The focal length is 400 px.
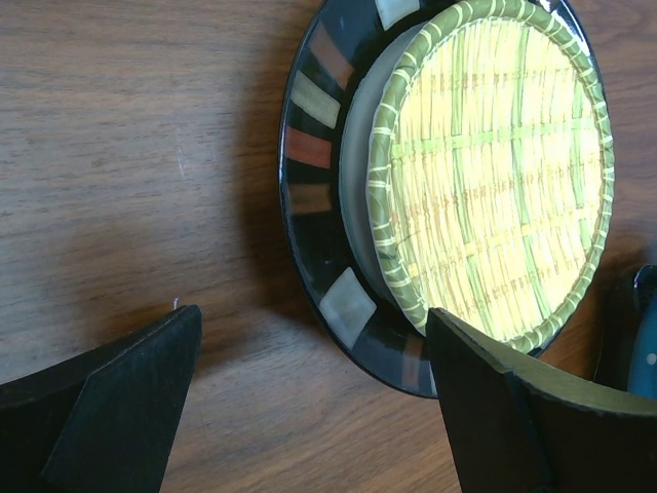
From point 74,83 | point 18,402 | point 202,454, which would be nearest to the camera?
point 18,402

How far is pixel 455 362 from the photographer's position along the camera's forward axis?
0.116 meters

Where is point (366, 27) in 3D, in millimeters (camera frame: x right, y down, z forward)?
(13, -91, 163)

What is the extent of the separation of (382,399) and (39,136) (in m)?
0.200

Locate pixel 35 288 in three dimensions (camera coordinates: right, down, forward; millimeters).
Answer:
(-109, 14, 144)

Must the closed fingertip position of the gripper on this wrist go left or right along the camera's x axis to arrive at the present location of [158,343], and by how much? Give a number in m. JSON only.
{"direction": "left", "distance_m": 0.041}

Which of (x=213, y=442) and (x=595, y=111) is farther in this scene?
(x=595, y=111)

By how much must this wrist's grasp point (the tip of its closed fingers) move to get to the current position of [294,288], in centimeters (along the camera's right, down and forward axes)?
(-1.2, -0.6, 4.5)

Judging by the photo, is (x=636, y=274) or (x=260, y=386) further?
(x=636, y=274)

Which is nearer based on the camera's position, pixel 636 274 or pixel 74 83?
pixel 74 83

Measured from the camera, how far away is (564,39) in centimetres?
20.5

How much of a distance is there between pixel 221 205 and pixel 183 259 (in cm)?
2.8

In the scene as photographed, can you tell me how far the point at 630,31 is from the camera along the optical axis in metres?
0.313

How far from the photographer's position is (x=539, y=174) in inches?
8.83

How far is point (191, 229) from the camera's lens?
168mm

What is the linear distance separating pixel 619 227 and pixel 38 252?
392 millimetres

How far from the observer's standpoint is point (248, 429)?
7.42 inches

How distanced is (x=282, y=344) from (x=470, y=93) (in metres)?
0.150

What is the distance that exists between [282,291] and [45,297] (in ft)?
0.306

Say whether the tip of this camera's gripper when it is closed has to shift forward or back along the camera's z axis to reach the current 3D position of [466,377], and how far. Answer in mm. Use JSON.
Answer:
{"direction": "back", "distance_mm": 42}

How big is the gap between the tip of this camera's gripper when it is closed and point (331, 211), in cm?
4.4

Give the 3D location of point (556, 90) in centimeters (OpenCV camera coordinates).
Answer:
(12.1, -8.7, 21.7)

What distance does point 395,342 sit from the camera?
7.30 inches

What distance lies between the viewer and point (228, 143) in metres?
0.173

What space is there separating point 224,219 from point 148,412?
90 mm

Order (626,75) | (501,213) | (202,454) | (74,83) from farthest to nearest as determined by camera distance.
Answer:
1. (626,75)
2. (501,213)
3. (202,454)
4. (74,83)

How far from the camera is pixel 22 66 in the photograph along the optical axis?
137 millimetres
